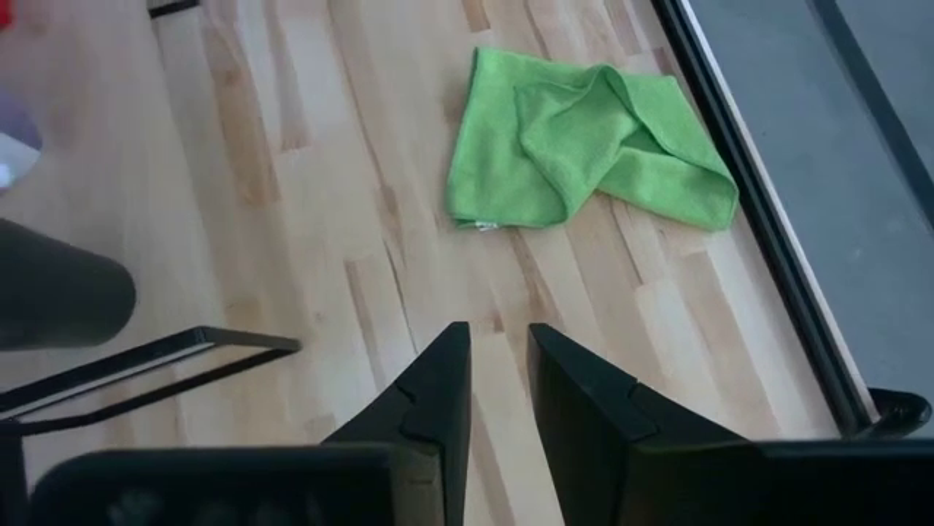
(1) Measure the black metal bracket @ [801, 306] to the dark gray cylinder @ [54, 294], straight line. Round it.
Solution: 0.58 metres
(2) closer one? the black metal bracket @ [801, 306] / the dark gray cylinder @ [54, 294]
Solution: the dark gray cylinder
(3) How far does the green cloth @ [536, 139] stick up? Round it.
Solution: 0.04 metres
